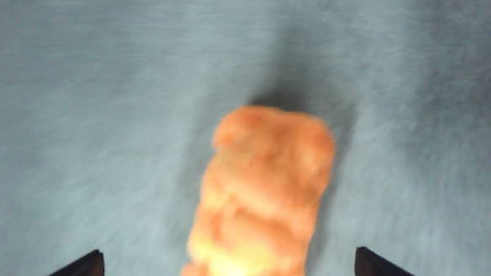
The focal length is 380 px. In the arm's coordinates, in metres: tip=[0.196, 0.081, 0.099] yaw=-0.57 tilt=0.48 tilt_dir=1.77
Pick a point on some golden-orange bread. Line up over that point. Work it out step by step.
Golden-orange bread: at (268, 171)
Where the gripper would land: (260, 239)
Error right in the image ≈ 0.002 m
Error up in the image ≈ 0.028 m
Image right, in the arm's axes = (cos(yaw), sin(yaw)) = (cos(-0.57), sin(-0.57)) = (0.842, -0.540)
Image up, in the arm's axes = (-sin(yaw), cos(yaw)) = (0.540, 0.842)
Move = error right × image right + error up × image up = 0.002 × (0.842, -0.540) + 0.028 × (0.540, 0.842) = (0.017, 0.022) m
Target = tip + move = (0.196, 0.081) + (0.017, 0.022) = (0.213, 0.103) m
Distance to move = √(0.017² + 0.022²) = 0.028 m
Lined up before moving (within 0.02 m)? 0.028 ≥ 0.02, so no
